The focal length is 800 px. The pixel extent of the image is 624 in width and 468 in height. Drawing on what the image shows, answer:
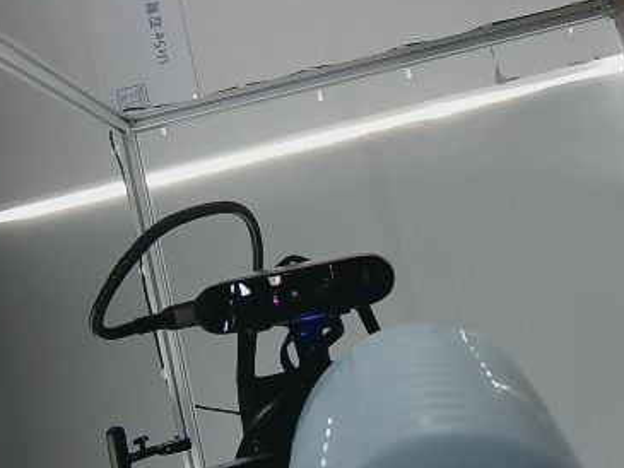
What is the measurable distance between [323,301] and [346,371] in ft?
0.501

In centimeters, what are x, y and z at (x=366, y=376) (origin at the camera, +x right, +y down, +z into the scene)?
(1.2, 3.1, 17.2)

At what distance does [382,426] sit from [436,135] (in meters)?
2.535

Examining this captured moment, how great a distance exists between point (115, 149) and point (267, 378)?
1.264 m

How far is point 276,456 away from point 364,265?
0.099m

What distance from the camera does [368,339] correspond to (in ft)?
0.663

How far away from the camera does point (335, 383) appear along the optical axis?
0.181 metres

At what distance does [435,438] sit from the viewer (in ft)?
0.432

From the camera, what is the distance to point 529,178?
2.572 m

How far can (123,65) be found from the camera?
2.836 metres

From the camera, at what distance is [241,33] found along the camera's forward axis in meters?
2.785

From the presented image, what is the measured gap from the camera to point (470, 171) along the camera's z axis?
2.599 meters

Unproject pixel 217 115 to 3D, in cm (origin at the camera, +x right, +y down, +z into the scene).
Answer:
(-17.7, -22.5, 154.0)

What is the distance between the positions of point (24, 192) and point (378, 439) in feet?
9.242

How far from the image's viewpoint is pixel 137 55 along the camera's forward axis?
2.831m

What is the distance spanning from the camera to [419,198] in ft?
8.597

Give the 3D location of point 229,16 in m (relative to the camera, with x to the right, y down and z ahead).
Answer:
(-0.279, -0.750, 2.794)

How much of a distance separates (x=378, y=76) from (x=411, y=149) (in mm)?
1188
